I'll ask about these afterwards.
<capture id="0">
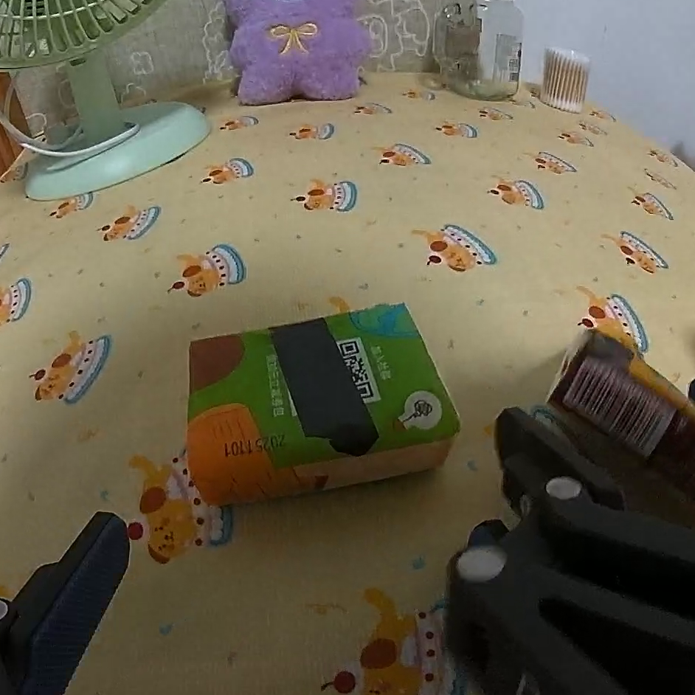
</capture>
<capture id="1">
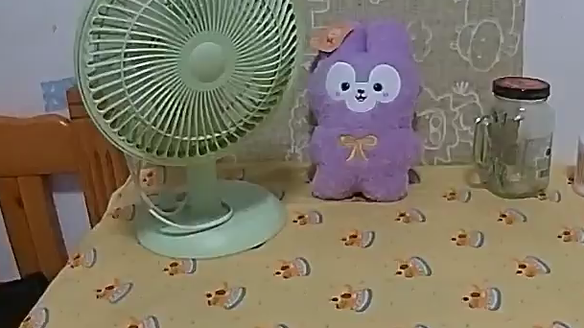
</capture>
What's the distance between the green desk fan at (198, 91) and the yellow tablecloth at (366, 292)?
23.7 cm
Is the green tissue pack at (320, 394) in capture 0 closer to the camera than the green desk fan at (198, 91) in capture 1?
Yes
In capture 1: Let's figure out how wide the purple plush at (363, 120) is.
12.6 cm
